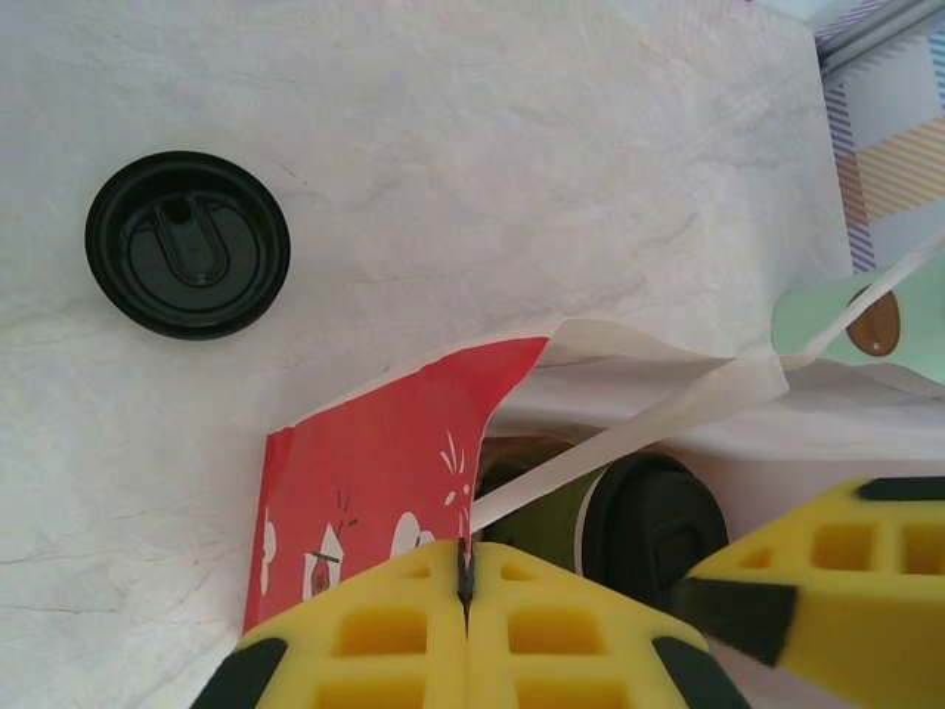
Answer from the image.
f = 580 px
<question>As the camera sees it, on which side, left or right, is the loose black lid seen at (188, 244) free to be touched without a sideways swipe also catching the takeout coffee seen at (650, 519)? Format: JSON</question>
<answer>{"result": "left"}</answer>
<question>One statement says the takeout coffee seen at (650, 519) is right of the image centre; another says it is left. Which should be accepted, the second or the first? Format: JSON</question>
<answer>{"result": "the first"}</answer>
